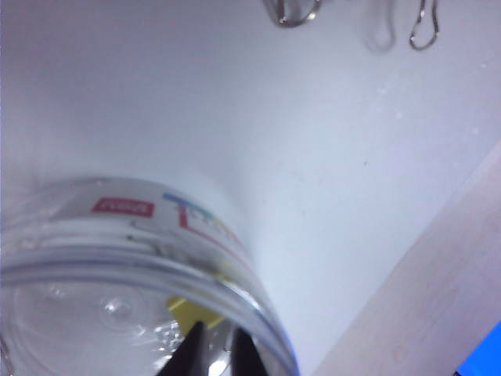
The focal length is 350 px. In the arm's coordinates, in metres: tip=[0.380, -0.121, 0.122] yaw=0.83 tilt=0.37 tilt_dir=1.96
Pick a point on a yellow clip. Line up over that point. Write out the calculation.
Yellow clip: at (189, 311)
Where the gripper would land: (216, 280)
Error right in the picture: about -0.010 m
Error up in the picture: about -0.016 m
Picture right, in the arm's axes = (cos(yaw), sin(yaw)) = (cos(0.83), sin(0.83)) = (0.675, 0.738)
Picture up, in the arm's axes = (-sin(yaw), cos(yaw)) = (-0.738, 0.675)
Move = error right * picture right + error up * picture up = -0.010 * (0.675, 0.738) + (-0.016) * (-0.738, 0.675) = (0.005, -0.018) m
New position = tip + move = (0.380, -0.121) + (0.005, -0.018) = (0.385, -0.139) m
Length of the move = sqrt(0.005^2 + (-0.018)^2) = 0.019 m
Lined up before the move (within 0.02 m)? 0.019 < 0.02, so yes
